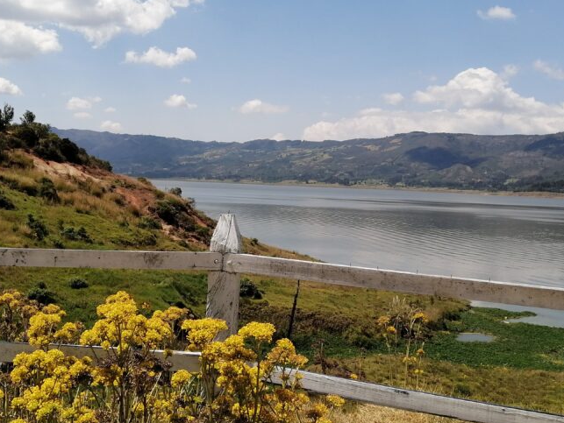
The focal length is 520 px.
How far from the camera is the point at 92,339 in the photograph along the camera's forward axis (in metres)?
2.59

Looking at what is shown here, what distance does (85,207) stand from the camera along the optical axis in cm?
2509

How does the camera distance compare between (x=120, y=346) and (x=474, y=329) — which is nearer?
(x=120, y=346)

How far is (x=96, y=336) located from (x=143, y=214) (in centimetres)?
2804

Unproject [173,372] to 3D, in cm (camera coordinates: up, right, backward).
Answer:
(-107, -72, -336)

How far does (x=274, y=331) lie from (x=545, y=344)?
2320 centimetres

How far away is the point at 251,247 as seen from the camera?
29690 millimetres

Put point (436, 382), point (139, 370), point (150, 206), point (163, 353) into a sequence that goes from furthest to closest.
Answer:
point (150, 206), point (436, 382), point (163, 353), point (139, 370)

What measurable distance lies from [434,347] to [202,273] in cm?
965

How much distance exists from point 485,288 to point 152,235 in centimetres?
2292

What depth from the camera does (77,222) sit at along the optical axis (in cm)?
2201

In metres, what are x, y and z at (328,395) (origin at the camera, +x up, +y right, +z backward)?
(-1.09, 0.27, -3.08)

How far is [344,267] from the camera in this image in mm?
3327

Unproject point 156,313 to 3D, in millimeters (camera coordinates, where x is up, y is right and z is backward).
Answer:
(-562, -694, -2795)

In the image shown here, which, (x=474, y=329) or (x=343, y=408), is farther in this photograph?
(x=474, y=329)

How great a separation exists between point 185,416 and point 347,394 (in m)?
0.95

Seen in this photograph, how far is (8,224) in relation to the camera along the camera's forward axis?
18.2 m

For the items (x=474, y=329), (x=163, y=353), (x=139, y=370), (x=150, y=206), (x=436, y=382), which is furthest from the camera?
(x=150, y=206)

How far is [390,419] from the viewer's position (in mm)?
7186

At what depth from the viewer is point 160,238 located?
25.4 metres

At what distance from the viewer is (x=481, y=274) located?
39.0 metres

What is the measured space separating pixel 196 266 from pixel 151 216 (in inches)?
1062

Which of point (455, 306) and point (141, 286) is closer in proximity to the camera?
point (141, 286)
